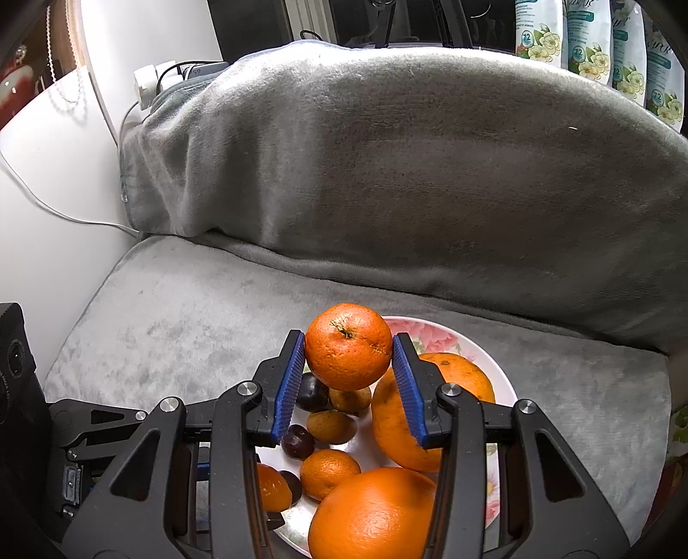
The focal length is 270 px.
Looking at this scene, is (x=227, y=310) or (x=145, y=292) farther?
(x=145, y=292)

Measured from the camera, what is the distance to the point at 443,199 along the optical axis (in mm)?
156

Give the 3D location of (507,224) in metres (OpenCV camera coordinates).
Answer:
(0.105, -0.030, 0.147)

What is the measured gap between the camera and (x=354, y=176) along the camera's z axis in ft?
0.549

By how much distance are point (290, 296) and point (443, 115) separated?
0.677 ft

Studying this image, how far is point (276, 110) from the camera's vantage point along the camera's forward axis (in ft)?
0.524

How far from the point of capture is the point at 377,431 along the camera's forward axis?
0.418 ft

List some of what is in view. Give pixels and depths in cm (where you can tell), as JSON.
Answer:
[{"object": "mandarin", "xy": [347, 346], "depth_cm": 10.6}, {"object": "plate", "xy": [494, 374]}]

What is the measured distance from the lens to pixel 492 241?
0.536 feet

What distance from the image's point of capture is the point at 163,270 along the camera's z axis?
0.326 meters

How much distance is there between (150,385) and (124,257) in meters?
0.304

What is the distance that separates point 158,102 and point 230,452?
32.9 centimetres

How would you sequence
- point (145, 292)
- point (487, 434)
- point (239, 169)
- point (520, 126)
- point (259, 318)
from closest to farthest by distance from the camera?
point (487, 434) → point (520, 126) → point (239, 169) → point (259, 318) → point (145, 292)

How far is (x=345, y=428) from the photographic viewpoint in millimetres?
151

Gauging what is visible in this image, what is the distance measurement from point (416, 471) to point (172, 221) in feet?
1.428

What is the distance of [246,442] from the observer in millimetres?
57

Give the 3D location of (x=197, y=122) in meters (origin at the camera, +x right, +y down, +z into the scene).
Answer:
(-0.139, -0.138, 0.190)

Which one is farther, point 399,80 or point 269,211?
point 269,211
